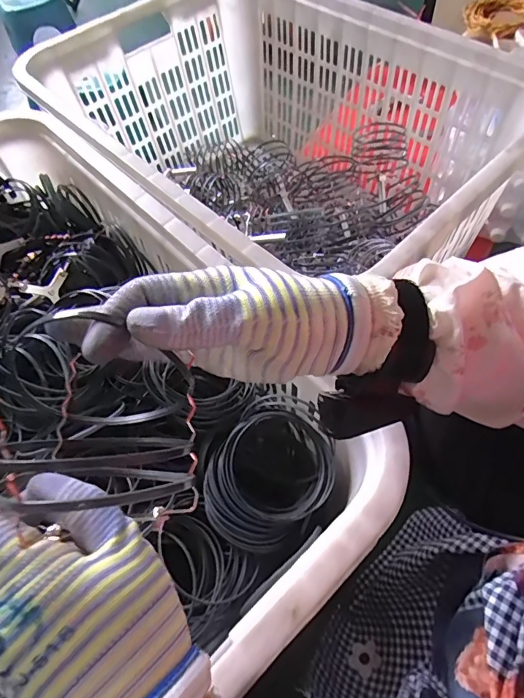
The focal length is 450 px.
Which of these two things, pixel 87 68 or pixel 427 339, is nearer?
pixel 427 339

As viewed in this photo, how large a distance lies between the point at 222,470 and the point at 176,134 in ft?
2.935

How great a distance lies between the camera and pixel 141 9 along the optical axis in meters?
0.864

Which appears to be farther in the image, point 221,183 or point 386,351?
point 221,183

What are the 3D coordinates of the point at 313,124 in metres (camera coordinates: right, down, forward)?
(0.129, -0.555, 1.074)

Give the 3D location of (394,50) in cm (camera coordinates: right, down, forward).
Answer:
(24.6, -55.5, 79.6)

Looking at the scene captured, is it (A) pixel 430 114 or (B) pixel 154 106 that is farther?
(B) pixel 154 106

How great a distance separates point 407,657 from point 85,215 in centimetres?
76.0

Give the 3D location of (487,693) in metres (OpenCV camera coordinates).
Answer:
(0.165, 0.250, 0.338)

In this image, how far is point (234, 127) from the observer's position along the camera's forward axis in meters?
1.186

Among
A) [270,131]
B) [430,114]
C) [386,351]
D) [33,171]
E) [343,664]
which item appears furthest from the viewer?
[270,131]

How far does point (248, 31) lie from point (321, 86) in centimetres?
21.7

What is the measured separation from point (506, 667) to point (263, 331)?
31.1 centimetres

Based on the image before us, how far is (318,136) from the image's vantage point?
108.7cm

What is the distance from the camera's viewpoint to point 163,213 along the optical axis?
0.567m

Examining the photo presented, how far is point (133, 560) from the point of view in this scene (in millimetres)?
230

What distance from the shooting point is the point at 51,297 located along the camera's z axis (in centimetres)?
60.2

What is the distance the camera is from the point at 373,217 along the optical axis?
0.896 meters

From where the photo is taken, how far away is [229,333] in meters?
0.231

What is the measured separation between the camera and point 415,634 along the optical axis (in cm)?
52.2

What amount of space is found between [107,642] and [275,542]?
0.296 metres

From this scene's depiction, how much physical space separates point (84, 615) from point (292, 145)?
116.8 cm

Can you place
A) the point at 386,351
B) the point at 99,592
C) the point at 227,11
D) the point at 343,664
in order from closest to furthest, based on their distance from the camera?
1. the point at 99,592
2. the point at 386,351
3. the point at 343,664
4. the point at 227,11
